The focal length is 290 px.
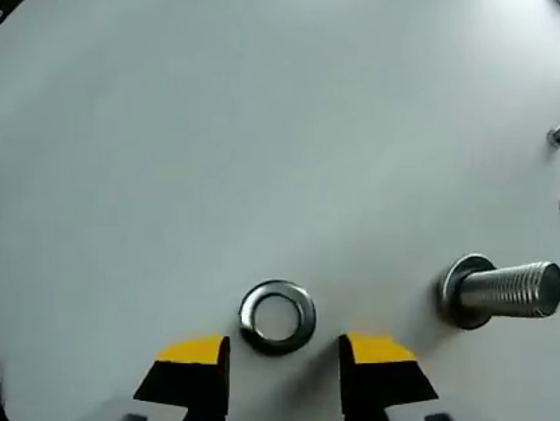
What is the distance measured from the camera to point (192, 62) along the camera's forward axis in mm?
177

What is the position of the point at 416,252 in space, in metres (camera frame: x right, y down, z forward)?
(0.070, 0.021, 0.133)

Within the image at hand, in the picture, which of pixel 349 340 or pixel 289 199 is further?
pixel 289 199

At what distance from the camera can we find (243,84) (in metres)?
0.167

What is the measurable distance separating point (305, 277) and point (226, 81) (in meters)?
0.130

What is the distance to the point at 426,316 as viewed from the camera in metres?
0.123

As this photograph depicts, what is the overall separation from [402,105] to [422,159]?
0.123ft

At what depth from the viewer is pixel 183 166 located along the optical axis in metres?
0.154

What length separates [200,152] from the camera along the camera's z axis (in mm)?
156

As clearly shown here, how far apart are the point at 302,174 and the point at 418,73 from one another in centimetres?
11.3

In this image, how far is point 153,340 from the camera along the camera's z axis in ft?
0.423

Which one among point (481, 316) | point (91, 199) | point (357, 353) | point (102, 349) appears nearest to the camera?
point (357, 353)

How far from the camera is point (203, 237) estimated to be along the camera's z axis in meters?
0.142

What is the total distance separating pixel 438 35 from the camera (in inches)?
6.82

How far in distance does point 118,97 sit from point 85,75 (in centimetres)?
6.6

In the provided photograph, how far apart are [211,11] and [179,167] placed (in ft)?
0.490

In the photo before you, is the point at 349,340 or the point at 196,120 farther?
the point at 196,120

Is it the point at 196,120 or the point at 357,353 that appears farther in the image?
the point at 196,120

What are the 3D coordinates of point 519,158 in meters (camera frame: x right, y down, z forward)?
(0.164, -0.036, 0.142)

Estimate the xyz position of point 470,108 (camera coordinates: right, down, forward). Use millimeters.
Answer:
(130, -70, 153)

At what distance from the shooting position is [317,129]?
154 millimetres

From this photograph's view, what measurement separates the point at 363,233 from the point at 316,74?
103 millimetres

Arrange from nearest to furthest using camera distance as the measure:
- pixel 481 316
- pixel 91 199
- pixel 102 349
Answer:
1. pixel 481 316
2. pixel 102 349
3. pixel 91 199
